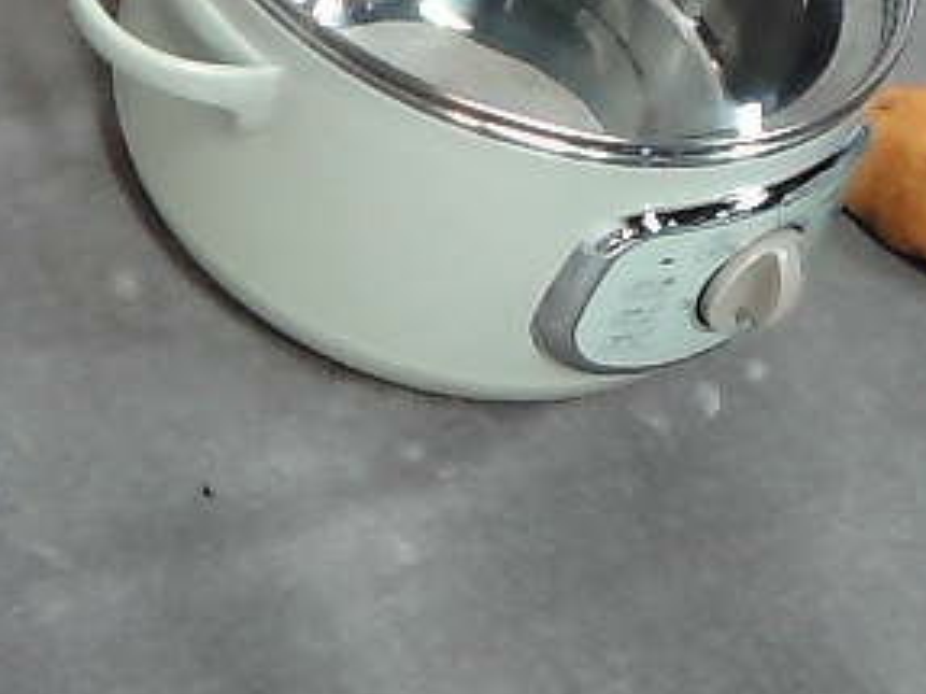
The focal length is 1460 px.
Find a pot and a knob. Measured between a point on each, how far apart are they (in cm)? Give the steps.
Pot: pixel (504, 30), depth ≈ 57.1 cm
Knob: pixel (756, 288), depth ≈ 42.3 cm
Difference in the image plane ≈ 11.2 cm
Depth difference = 57.1 - 42.3 = 14.8 cm
Total distance = sqrt(difference in the image plane^2 + depth difference^2) = sqrt(11.2^2 + 14.8^2) = 18.6 cm
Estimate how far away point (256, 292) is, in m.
0.442
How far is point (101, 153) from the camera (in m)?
0.508
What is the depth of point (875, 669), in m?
0.456
